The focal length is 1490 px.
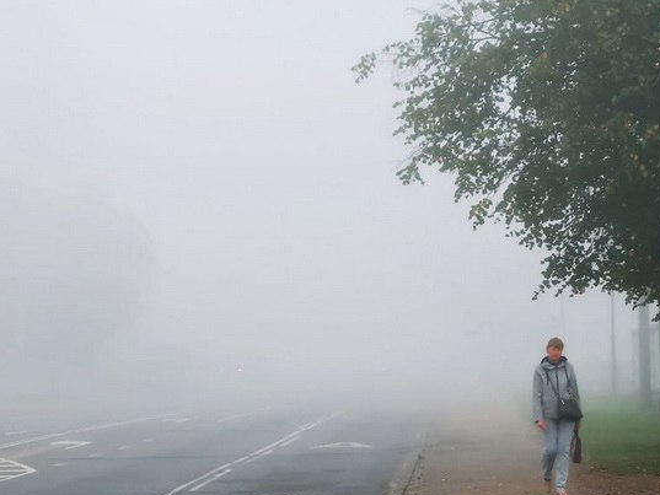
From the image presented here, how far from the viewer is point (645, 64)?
68.1ft

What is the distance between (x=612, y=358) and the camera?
73.3 meters

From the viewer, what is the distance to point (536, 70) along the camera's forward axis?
21.3 meters

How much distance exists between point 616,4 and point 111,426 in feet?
85.3

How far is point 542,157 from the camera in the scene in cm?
2241

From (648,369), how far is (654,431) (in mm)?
18349

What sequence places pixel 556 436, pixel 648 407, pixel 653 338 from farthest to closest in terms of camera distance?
pixel 653 338, pixel 648 407, pixel 556 436

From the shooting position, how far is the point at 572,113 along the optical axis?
2121cm

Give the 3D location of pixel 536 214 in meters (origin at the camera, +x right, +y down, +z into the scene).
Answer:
(3.16, -0.51, 23.09)

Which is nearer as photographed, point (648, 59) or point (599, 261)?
point (648, 59)

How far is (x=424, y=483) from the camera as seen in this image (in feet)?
70.7

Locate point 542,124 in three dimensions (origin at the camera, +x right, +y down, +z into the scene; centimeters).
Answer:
(308, -178, 2183)

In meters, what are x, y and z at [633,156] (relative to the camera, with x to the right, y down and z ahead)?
(4.16, -1.25, 20.71)

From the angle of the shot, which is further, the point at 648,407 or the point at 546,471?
the point at 648,407

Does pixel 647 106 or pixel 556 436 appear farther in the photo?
pixel 647 106

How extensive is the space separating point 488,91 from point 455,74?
607 mm

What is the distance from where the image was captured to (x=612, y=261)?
24393mm

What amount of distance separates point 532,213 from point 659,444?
7.35m

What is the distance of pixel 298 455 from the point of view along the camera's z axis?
2942 cm

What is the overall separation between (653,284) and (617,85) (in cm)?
376

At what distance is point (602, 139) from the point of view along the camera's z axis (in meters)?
20.8

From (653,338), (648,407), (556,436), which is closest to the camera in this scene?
(556,436)

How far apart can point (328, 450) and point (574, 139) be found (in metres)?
12.0
